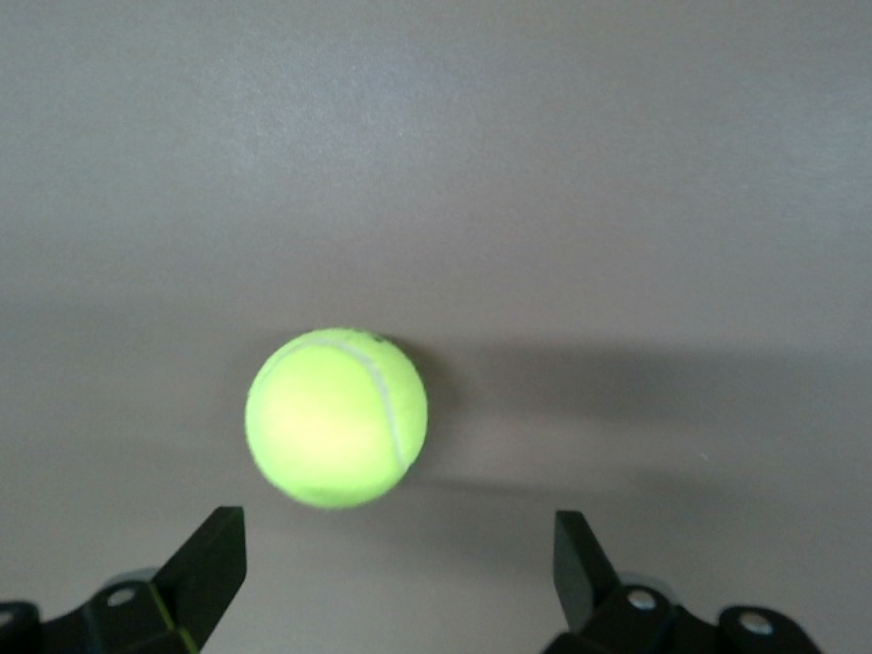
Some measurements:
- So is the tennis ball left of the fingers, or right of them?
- Left.
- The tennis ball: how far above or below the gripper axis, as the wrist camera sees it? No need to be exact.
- 3 cm up.
